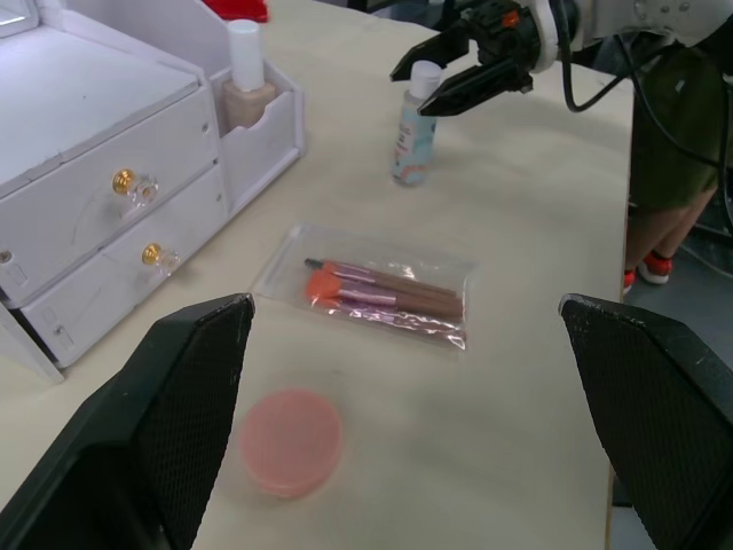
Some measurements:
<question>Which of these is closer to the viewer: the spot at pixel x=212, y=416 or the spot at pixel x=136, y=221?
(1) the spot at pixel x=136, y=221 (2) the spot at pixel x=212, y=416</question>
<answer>2</answer>
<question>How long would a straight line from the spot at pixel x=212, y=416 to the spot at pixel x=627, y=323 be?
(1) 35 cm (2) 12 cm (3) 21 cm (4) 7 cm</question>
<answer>4</answer>
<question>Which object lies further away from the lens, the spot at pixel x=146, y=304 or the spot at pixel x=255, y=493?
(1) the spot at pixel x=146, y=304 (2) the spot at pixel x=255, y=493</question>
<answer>1</answer>
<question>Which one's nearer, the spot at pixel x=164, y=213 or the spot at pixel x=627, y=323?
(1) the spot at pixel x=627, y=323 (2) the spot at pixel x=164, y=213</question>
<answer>1</answer>
